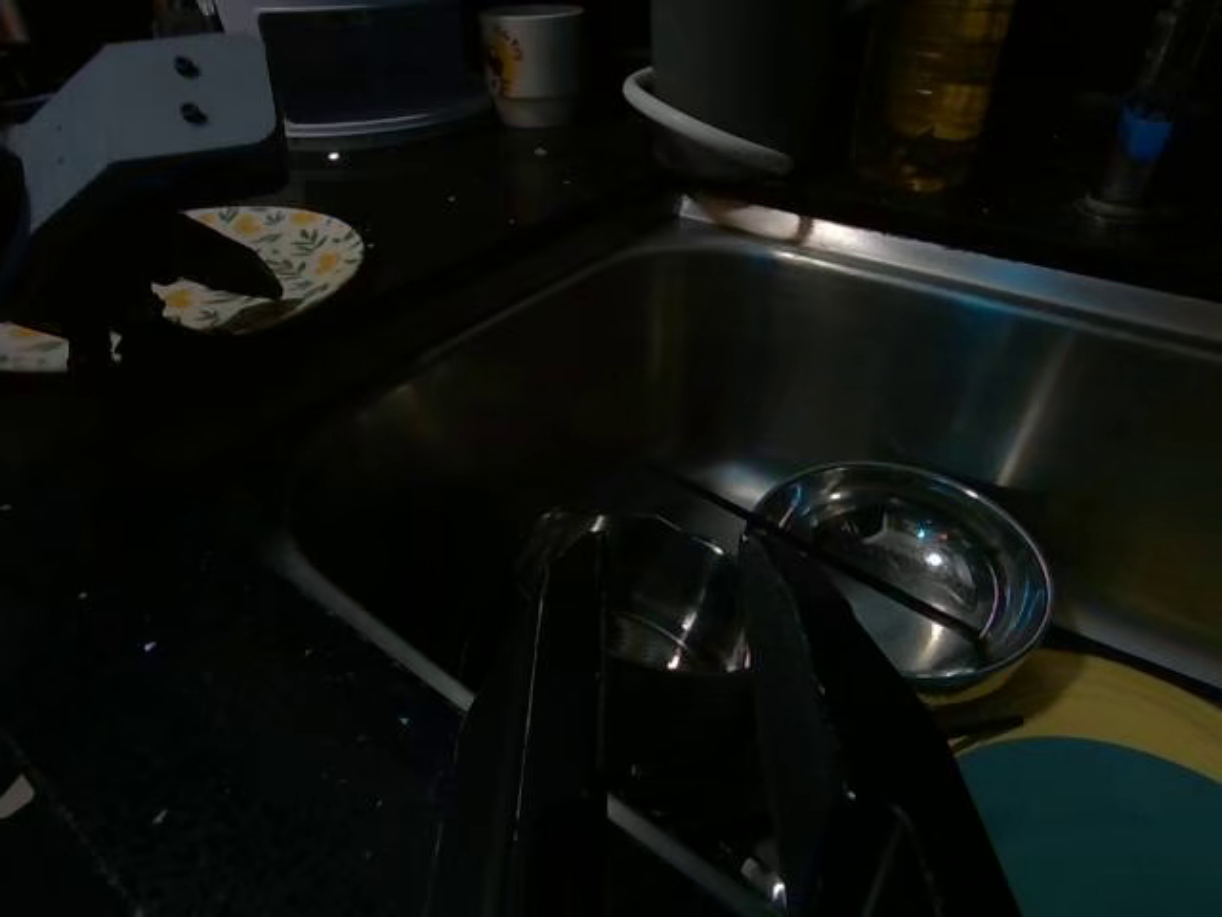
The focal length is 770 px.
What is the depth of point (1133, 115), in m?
0.375
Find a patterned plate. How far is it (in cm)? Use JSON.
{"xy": [312, 249], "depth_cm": 41.8}
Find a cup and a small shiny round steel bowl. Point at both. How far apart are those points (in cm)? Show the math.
Cup: at (531, 42), depth ≈ 60.1 cm
Small shiny round steel bowl: at (909, 526), depth ≈ 47.1 cm
Offset in the image plane ≈ 44.2 cm
Depth offset = 60.1 - 47.1 = 13.0 cm
Total distance = √(offset in the image plane² + depth offset²) = √(44.2² + 13.0²) = 46.1 cm
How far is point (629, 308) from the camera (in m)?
0.505
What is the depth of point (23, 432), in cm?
27.9
